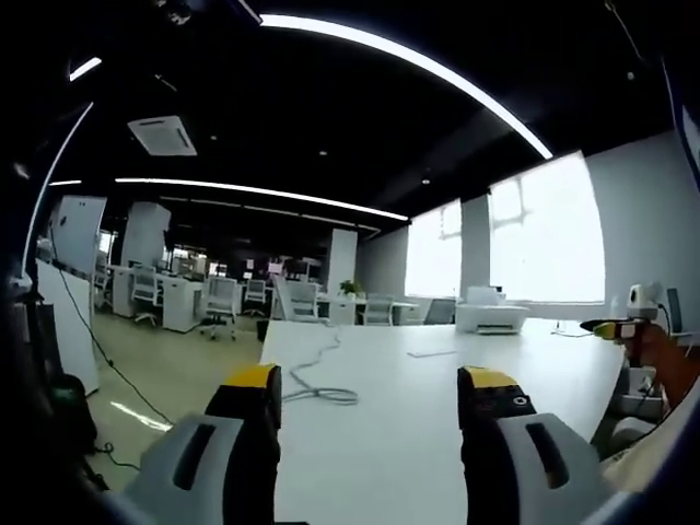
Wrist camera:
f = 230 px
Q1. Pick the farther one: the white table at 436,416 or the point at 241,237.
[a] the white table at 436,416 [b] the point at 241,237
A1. b

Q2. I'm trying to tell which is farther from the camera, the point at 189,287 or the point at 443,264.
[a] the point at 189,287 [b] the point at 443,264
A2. b

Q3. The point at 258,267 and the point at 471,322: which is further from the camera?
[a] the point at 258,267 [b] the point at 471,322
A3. a

